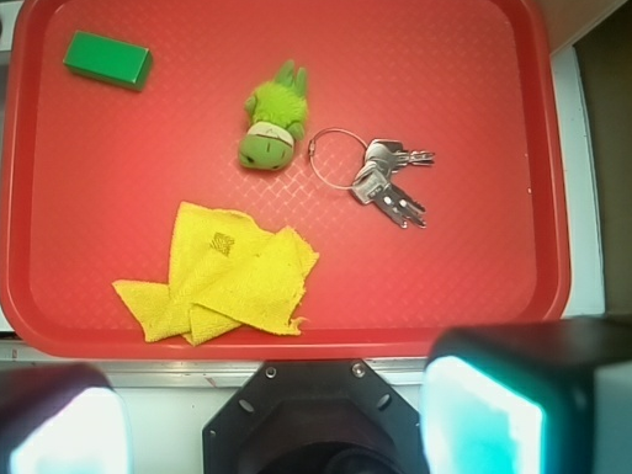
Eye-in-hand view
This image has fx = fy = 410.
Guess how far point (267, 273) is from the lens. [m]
About 0.273 m
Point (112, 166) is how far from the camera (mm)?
About 282 mm
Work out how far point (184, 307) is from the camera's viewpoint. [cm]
About 26.2 cm
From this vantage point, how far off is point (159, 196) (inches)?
About 11.2 in
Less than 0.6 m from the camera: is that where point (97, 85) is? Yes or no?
Yes
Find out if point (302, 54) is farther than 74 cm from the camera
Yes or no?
No
